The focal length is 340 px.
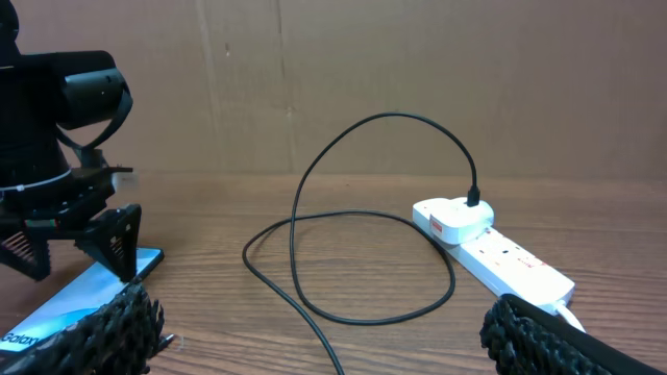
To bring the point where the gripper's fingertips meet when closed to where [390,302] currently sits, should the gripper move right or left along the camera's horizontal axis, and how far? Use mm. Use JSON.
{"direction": "right", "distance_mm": 61}

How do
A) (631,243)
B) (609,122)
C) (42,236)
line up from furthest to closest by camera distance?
(609,122)
(631,243)
(42,236)

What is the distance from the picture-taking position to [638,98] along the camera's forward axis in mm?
513

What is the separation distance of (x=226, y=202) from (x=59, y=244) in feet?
0.759

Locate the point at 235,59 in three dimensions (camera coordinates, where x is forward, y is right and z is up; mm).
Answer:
(585, -165, 219)

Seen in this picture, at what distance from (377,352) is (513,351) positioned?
227mm

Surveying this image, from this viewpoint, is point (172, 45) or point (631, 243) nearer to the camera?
point (631, 243)

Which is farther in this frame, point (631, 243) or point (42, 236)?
point (631, 243)

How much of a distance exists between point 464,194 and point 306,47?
1.152ft

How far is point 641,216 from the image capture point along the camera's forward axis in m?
0.457

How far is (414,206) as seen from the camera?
45.2cm

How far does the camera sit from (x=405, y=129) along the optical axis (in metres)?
0.590

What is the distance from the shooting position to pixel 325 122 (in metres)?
0.606

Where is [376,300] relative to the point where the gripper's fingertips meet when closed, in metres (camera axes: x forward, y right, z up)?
(0.249, 0.047, -0.082)

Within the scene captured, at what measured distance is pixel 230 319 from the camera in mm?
331

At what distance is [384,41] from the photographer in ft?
1.758

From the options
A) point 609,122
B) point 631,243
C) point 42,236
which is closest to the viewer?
point 42,236

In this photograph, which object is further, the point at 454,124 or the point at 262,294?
the point at 454,124

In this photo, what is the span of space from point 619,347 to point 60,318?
51.1cm

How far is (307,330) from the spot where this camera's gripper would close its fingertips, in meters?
0.241

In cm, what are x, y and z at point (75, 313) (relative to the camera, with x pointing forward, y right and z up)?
(33.7, -25.6, -12.8)

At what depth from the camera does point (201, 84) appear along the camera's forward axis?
0.612 meters

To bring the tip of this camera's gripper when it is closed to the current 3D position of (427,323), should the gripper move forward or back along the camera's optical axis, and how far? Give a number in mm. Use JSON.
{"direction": "forward", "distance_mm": 218}

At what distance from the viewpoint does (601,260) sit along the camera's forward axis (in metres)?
0.379

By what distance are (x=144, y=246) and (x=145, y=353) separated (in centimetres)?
41.8

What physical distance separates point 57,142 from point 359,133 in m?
0.427

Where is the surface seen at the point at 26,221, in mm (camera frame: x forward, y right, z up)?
(289, -263, -31)
